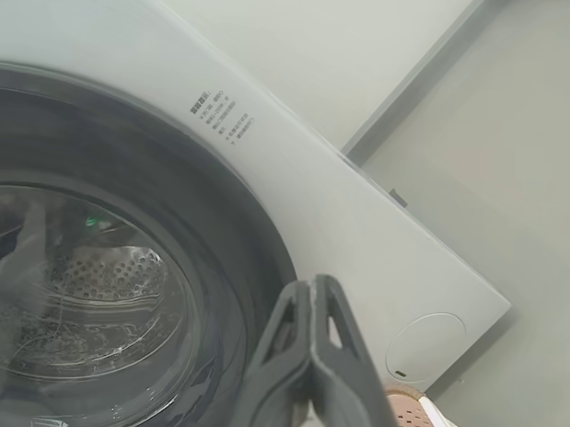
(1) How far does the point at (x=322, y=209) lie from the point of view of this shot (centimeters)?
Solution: 41.7 cm.
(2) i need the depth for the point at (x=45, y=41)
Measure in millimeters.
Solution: 320 mm.
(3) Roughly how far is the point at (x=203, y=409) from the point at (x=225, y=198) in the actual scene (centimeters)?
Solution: 25.8 cm.
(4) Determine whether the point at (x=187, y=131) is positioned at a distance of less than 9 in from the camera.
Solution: No.
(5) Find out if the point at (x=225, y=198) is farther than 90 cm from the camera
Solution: No.
